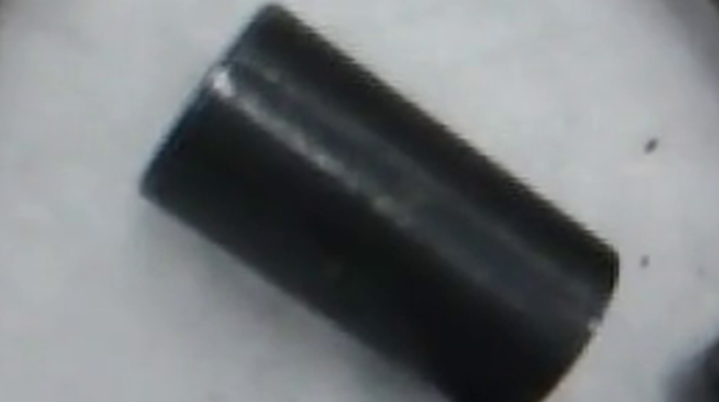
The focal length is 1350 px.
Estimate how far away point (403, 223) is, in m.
0.099
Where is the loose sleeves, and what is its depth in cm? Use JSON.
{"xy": [378, 212], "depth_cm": 9.8}
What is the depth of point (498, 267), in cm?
10.1
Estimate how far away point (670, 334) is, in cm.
12.0
